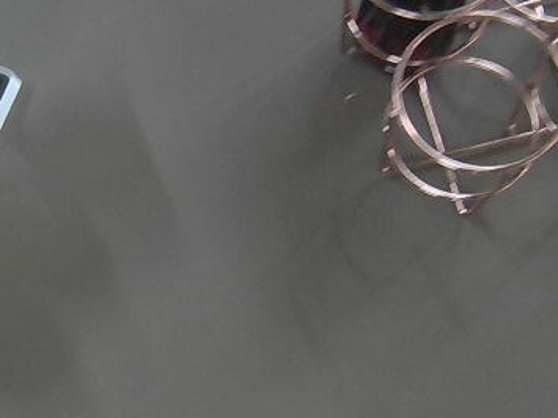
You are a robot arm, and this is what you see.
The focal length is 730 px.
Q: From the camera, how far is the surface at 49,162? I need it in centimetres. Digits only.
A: 51.8
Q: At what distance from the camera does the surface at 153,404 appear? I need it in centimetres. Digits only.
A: 47.5
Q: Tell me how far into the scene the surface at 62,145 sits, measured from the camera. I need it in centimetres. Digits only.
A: 52.1
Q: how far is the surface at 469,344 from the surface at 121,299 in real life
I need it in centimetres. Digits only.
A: 23.1
